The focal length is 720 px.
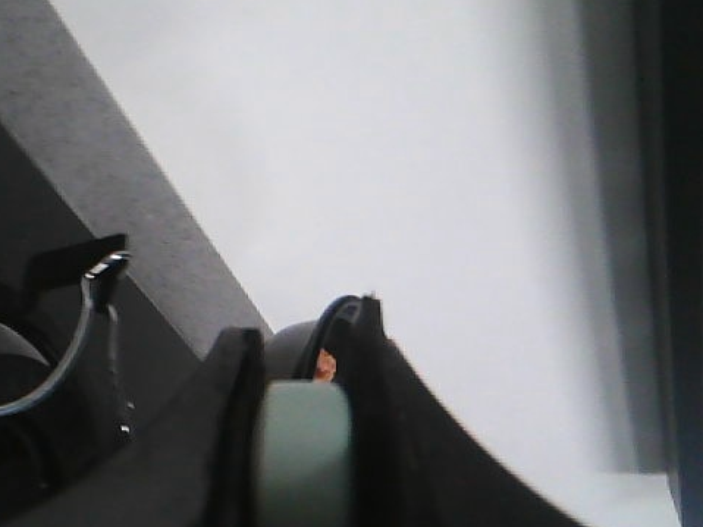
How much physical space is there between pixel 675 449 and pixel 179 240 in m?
0.466

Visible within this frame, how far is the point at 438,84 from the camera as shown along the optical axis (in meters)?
0.433

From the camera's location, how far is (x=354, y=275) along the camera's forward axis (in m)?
0.575

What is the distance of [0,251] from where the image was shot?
32.1 cm

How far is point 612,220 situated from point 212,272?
0.291 m

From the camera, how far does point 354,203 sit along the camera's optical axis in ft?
1.683

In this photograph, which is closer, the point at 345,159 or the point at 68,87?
the point at 68,87

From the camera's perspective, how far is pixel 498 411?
0.731 m

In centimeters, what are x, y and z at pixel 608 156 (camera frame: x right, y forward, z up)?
(16.6, 47.5, 7.0)

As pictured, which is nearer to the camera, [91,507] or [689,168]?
[91,507]

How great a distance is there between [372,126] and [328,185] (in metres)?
0.060

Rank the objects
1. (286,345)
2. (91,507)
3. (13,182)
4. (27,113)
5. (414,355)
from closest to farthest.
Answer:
(91,507) → (286,345) → (13,182) → (27,113) → (414,355)

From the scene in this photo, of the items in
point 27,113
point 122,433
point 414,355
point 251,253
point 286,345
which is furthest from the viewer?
point 414,355

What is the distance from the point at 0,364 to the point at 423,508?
0.252 m

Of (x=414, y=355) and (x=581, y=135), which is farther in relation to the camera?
(x=414, y=355)

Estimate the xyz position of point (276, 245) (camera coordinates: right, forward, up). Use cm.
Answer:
(-5.7, 55.0, 1.3)

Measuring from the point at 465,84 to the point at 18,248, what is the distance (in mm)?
267

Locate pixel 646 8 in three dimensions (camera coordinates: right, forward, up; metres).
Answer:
(0.144, 0.357, 0.126)

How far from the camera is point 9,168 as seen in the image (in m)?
0.337

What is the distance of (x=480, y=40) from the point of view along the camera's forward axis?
1.344 ft

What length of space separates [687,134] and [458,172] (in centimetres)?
14.4

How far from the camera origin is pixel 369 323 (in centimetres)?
12.3

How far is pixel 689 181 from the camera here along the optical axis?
41.2cm
